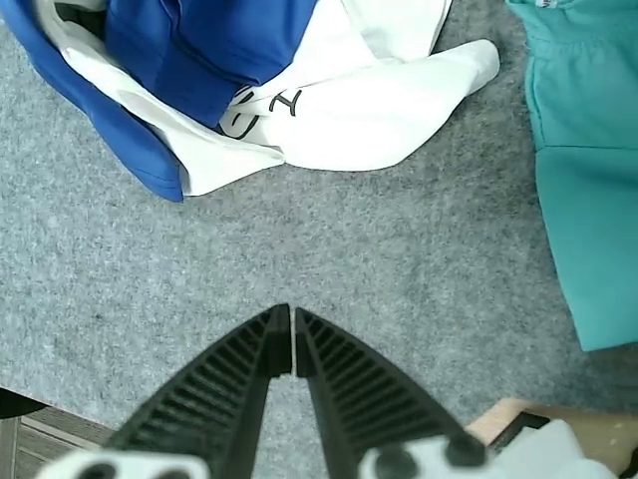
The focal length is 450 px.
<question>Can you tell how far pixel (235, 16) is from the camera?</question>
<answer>The depth is 10.0 in.</answer>
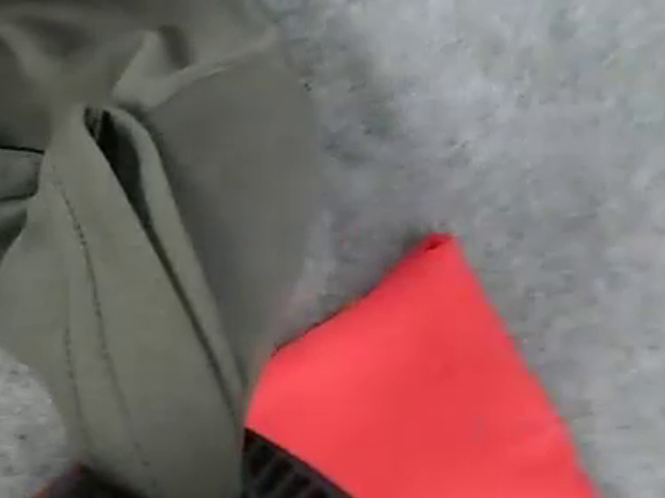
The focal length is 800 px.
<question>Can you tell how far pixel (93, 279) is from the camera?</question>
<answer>The depth is 4.6 in.</answer>
